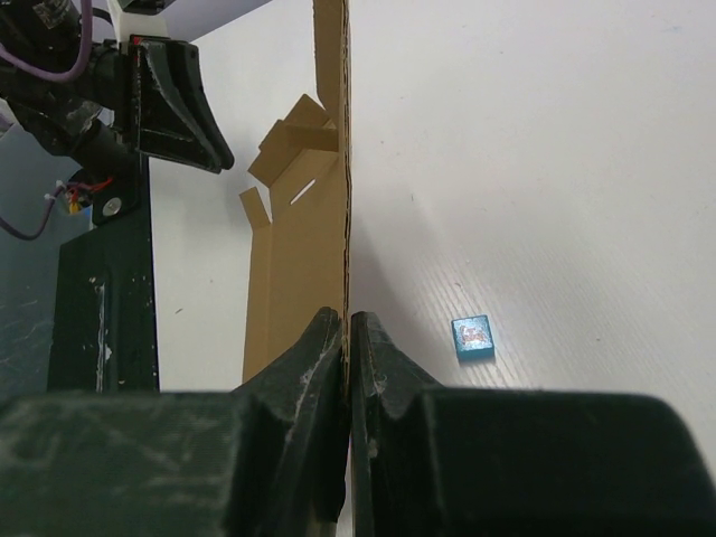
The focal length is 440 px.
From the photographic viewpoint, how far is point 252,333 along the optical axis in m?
0.412

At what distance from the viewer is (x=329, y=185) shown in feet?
1.122

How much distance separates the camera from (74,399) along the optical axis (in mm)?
33

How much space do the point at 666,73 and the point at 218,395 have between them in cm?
53.8

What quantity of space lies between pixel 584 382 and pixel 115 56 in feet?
1.577

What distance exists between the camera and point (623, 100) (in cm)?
42.5

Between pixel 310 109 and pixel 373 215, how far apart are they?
0.445ft

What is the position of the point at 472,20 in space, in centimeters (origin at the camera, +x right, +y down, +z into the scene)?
(14.8, -30.8, 54.8)

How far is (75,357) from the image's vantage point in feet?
1.557

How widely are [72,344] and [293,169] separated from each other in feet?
1.063

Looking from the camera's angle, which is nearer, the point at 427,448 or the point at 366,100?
the point at 427,448

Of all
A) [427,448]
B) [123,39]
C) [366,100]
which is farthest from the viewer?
[366,100]

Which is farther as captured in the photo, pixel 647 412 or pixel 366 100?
pixel 366 100

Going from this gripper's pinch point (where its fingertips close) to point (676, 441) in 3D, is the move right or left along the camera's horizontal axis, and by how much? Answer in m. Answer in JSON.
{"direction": "right", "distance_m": 0.026}

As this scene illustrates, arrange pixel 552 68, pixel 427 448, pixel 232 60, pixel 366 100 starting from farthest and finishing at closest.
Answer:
pixel 232 60 → pixel 366 100 → pixel 552 68 → pixel 427 448

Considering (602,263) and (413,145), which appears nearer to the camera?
(602,263)

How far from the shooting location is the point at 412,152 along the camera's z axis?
18.65 inches

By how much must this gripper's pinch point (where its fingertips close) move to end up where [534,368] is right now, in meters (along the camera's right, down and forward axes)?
(0.139, 0.061, 0.185)

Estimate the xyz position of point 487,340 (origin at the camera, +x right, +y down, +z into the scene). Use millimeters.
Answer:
(101, 58, 336)

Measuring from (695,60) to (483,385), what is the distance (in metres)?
0.379

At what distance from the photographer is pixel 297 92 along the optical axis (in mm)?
585

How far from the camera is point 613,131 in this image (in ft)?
1.349

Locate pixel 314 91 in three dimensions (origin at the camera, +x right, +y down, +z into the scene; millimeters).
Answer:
(-53, -228, 574)

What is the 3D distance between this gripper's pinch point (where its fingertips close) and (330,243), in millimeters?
180

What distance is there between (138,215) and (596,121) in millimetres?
534

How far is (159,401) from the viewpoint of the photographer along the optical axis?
0.109 feet

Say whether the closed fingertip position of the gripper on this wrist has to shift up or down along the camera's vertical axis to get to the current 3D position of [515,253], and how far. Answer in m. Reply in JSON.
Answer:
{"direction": "up", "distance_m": 0.029}
